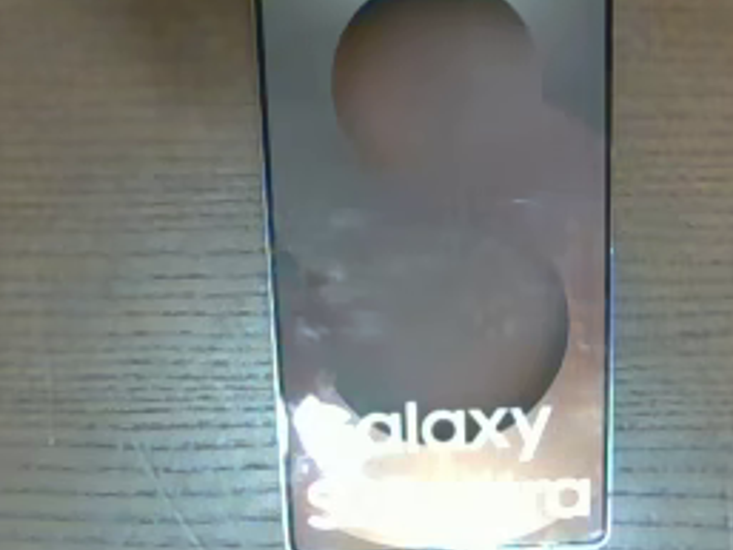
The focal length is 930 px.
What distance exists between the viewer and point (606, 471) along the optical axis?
0.716 ft

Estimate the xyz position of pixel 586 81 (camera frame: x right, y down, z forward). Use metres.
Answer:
(0.048, -0.042, 0.198)

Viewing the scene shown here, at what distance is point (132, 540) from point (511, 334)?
0.346 ft

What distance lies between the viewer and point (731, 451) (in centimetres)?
22.8

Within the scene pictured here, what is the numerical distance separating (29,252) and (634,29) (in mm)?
147

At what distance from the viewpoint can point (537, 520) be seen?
0.22 metres

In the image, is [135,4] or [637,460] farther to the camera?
[637,460]

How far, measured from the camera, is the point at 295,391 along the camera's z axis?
215mm

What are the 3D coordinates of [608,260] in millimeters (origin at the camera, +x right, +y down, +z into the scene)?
(55, -3, 207)

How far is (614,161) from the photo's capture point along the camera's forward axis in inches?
8.32

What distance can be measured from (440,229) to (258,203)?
42 mm

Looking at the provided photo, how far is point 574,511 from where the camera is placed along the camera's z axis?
0.22 meters

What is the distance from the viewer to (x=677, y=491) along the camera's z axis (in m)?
0.23

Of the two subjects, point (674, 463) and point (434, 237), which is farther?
point (674, 463)

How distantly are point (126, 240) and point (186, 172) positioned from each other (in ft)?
0.07

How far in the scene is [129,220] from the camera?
21.5 centimetres

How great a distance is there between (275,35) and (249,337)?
0.07 meters

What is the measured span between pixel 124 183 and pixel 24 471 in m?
0.07

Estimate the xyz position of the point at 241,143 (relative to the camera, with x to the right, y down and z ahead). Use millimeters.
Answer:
(-28, -30, 211)

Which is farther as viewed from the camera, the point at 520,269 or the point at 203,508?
the point at 203,508

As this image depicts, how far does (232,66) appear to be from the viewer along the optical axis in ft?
0.68
